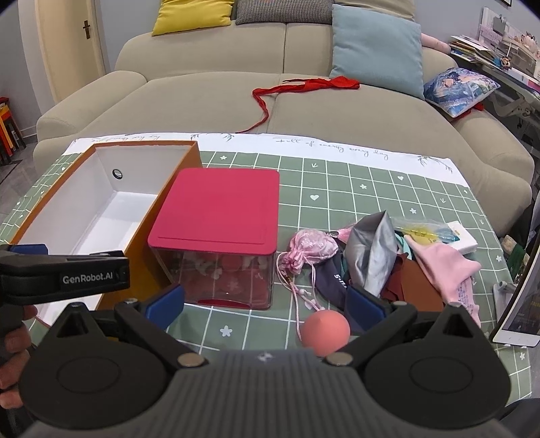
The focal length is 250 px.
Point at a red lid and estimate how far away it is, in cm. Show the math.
Position in the image: (219, 209)
Edges: (161, 208), (278, 212)
Size in pixels = sqrt((278 - 161)^2 + (212 - 208)^2) = 117 px
Physical size ≈ 11.4 cm
Depth = focal length * physical size / size in pixels = 250 * 11.4 / 117 = 24.4 cm
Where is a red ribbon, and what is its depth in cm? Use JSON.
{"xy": [304, 86], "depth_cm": 72.4}
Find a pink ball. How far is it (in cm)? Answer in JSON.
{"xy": [325, 331], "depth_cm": 22.7}
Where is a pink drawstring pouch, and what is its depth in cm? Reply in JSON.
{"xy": [311, 248], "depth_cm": 30.7}
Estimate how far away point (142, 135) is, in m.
0.58
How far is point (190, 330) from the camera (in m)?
0.27
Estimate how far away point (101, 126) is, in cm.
68.0
